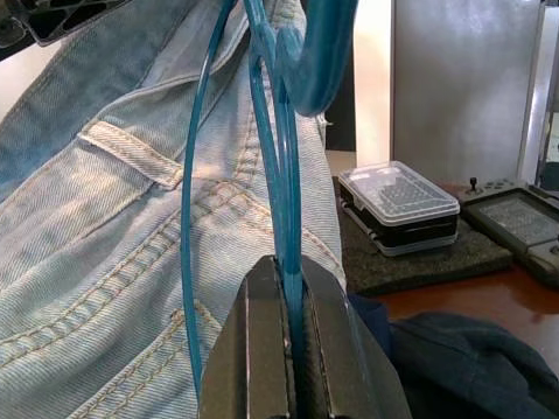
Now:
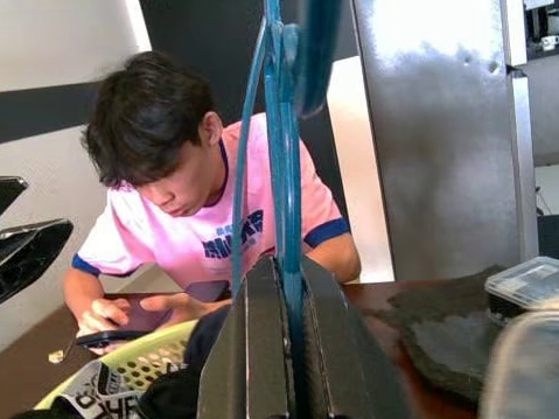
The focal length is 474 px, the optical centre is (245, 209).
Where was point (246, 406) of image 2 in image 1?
on the gripper
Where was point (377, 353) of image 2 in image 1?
on the gripper
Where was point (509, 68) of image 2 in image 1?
out of view
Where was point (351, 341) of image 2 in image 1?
on the gripper
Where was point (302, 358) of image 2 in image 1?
on the gripper
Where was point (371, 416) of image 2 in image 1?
on the gripper
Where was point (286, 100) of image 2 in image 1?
on the gripper
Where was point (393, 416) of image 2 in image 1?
on the gripper
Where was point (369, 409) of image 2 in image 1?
on the gripper
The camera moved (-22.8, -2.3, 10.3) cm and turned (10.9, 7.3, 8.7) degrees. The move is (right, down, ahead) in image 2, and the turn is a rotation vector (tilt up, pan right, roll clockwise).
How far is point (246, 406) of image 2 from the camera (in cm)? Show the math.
Match in image 1: it moves with the camera, so can't triangulate
Estimated depth ≈ 6.6 cm
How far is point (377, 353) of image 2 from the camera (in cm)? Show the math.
Match in image 1: it moves with the camera, so can't triangulate
Estimated depth ≈ 7.5 cm
